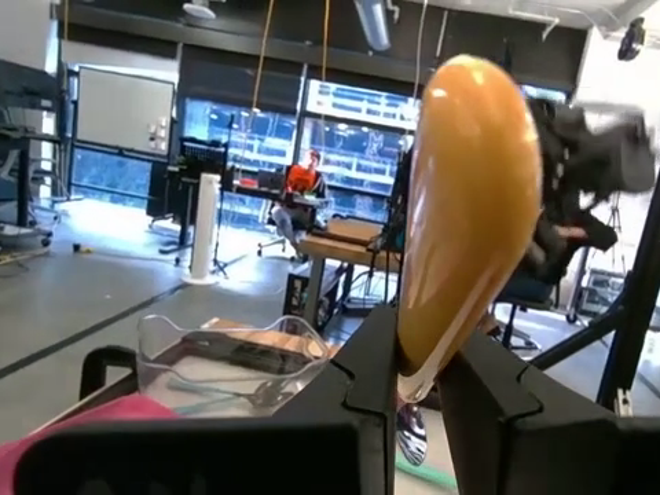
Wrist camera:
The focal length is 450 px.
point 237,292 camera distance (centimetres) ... 356
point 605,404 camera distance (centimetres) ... 68
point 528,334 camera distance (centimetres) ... 315
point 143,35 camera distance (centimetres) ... 484
